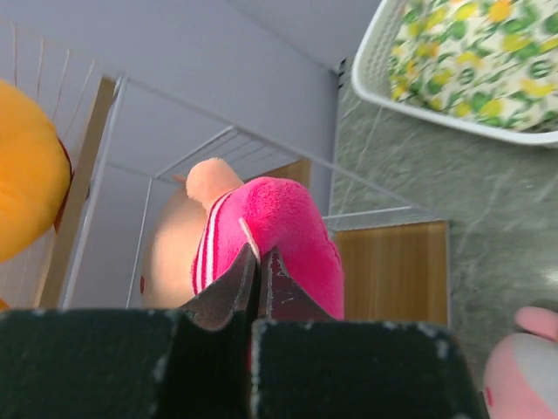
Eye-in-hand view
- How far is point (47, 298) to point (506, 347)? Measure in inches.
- Measured in 3D, the distance from point (47, 298) to point (506, 347) is 14.1 in.
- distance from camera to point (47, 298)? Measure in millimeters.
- In this image, the depth of point (47, 298) is roughly 175 mm.
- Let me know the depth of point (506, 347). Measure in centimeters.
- Measured from the camera, point (506, 347) is 30.3 cm away.
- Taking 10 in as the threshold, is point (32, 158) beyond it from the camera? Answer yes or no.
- no
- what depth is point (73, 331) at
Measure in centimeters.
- The distance between the lens and point (73, 331) is 3.3 cm.
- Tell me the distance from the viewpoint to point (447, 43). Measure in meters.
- The camera is separated from point (447, 43) by 0.402 m.
